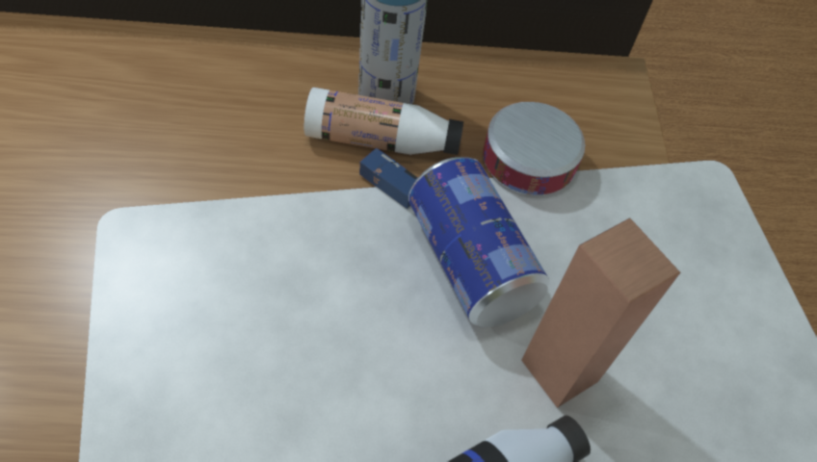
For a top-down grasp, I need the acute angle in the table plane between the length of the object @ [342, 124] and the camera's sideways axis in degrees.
~9 deg
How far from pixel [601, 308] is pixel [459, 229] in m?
~0.145 m
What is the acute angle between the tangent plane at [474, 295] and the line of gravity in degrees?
~28 deg
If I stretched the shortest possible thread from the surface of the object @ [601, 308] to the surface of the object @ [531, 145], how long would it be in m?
~0.132 m
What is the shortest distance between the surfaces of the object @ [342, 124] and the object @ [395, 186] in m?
~0.005 m
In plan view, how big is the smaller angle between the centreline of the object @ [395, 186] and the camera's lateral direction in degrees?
~40 deg
